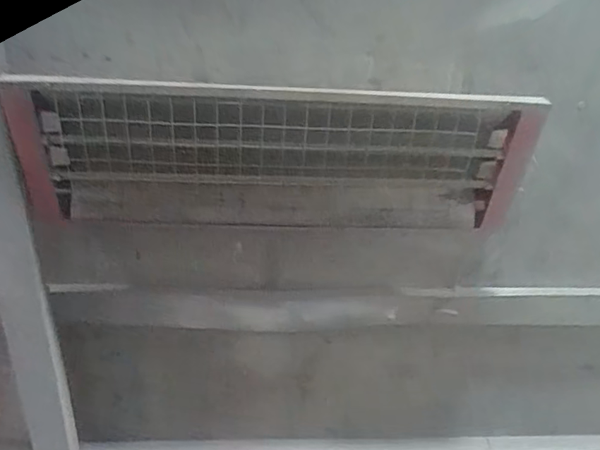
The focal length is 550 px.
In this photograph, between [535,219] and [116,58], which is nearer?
[116,58]

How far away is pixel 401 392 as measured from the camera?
38.24 inches

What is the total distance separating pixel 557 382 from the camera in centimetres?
100.4

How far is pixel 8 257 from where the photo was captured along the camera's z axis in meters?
0.724

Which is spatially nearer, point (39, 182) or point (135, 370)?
point (39, 182)

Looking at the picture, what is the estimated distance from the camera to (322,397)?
956mm

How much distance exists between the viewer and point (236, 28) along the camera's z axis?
2.222 feet

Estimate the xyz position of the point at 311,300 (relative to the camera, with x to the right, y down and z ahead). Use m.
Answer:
(0.017, 0.112, 0.822)

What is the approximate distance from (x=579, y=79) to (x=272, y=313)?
53.4 cm

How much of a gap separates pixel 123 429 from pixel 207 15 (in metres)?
0.699

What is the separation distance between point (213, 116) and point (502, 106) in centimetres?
34.0

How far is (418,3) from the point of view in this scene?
0.684m

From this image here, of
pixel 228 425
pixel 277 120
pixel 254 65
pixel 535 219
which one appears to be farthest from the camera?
pixel 228 425

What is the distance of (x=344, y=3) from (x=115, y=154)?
0.326 m

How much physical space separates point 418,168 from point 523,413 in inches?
23.38

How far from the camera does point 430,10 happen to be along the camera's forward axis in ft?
2.324

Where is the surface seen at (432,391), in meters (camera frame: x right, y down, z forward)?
(0.235, 0.296, 0.981)

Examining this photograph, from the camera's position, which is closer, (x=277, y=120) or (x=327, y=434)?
(x=277, y=120)

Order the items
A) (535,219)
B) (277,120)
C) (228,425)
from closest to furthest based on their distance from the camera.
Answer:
1. (277,120)
2. (535,219)
3. (228,425)

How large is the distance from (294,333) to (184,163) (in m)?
0.340

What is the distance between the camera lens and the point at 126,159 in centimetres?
65.4

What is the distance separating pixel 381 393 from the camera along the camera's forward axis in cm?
96.8

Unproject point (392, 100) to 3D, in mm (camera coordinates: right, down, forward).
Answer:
(105, -142, 628)
